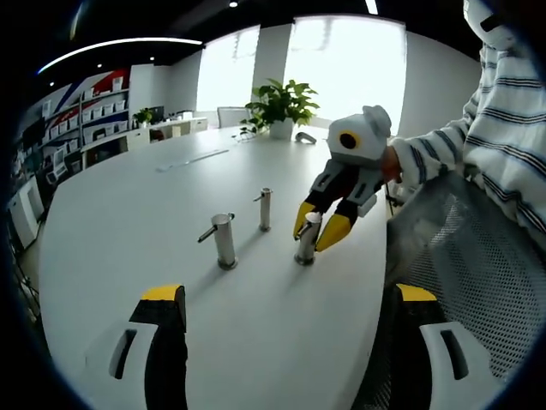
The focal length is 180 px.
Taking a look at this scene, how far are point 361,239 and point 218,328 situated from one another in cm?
23.6

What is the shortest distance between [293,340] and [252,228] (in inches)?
6.79

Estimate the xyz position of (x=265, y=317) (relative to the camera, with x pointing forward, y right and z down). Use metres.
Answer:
(0.150, -0.009, 0.107)

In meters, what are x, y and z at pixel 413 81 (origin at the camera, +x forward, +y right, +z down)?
(1.378, 1.743, -1.611)

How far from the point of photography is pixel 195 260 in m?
0.21

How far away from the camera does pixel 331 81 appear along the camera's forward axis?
2.02m

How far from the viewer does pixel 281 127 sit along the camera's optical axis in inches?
36.74

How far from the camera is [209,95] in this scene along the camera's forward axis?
3320 millimetres

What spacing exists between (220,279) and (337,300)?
0.428ft

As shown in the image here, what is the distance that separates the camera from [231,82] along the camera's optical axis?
9.605 ft

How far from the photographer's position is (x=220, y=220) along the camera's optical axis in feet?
0.57

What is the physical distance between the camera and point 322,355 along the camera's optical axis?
0.12 meters

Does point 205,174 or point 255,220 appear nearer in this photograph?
point 255,220

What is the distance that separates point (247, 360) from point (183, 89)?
5.23m

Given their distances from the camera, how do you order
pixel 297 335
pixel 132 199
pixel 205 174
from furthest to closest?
pixel 205 174 > pixel 132 199 > pixel 297 335

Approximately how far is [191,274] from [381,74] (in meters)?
2.74

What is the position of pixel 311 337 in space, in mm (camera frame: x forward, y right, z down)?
(132, 33, 121)

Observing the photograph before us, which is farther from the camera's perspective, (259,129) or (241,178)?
(259,129)

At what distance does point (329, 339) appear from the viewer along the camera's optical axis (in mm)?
129

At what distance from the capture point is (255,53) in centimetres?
241.0

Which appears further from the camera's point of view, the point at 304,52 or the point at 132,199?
the point at 304,52

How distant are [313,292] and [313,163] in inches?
19.17

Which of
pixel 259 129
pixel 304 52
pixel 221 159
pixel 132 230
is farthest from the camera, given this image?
pixel 304 52
